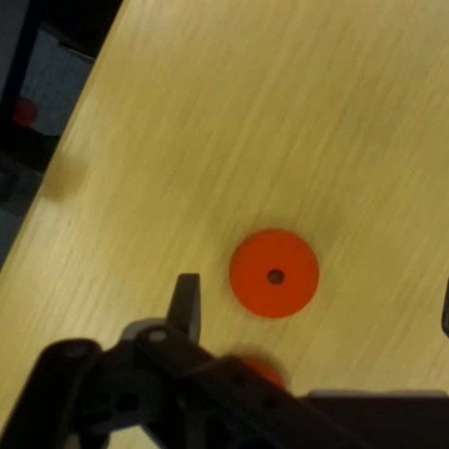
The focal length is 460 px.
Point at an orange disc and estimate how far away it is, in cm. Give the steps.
Pixel: (273, 262)
Edges: (242, 242), (305, 305)
Span in the image = √((305 - 242)² + (305 - 242)²) = 89 px
True span ≈ 3.7 cm
Distance = focal length × true span / span in the image = 460 × 3.7 / 89 = 19.1 cm
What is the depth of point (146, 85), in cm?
18.3
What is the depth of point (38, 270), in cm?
19.6
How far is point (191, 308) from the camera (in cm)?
13.1
